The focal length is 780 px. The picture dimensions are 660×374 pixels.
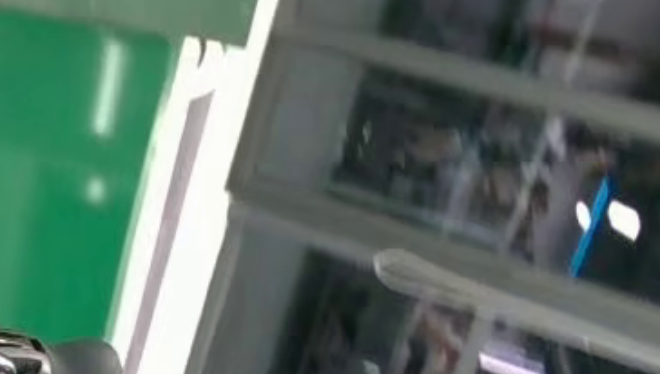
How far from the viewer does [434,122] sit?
2.85m

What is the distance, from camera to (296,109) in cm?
291.8

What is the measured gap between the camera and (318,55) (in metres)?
2.92

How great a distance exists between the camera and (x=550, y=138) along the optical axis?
277.5 cm
